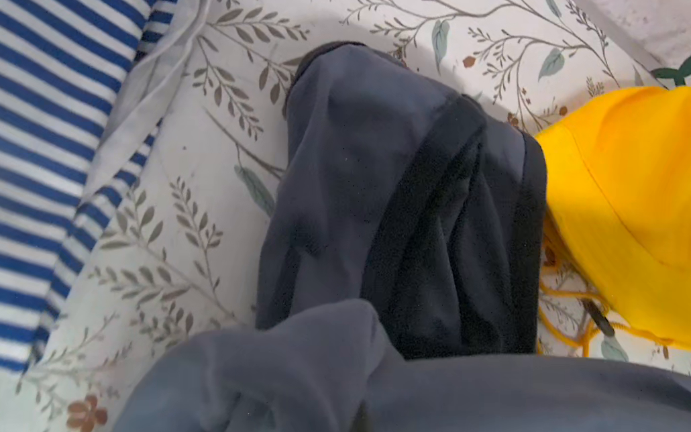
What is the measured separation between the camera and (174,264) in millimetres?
201

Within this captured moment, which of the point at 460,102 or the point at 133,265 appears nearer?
the point at 133,265

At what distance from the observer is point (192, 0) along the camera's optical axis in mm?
184

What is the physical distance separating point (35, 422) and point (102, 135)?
0.107m

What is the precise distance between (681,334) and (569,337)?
0.329 ft

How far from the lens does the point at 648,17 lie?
0.357 meters

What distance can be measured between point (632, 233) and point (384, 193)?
0.616ft

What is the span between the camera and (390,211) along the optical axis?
0.227m

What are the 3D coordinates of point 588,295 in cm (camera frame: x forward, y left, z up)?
(29.7, -15.5, -4.6)

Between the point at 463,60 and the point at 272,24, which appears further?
the point at 463,60

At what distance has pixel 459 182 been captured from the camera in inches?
9.42

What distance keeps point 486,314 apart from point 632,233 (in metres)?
0.133

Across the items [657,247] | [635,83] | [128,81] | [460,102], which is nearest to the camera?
[128,81]

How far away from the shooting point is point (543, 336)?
0.938 feet

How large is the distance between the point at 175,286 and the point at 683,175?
1.082 feet

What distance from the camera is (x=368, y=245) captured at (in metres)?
0.224

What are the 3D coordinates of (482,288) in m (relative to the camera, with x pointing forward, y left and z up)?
(0.249, -0.073, -0.035)

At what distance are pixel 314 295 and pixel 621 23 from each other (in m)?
0.328

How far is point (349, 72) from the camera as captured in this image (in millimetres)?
218

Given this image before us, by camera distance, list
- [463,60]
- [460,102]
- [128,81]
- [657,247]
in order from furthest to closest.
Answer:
[657,247] → [463,60] → [460,102] → [128,81]

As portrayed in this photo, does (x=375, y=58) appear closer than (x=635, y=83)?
Yes

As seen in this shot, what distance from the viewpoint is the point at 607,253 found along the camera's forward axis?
0.954 ft

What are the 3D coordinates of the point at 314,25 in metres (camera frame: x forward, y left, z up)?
(0.232, 0.017, 0.096)
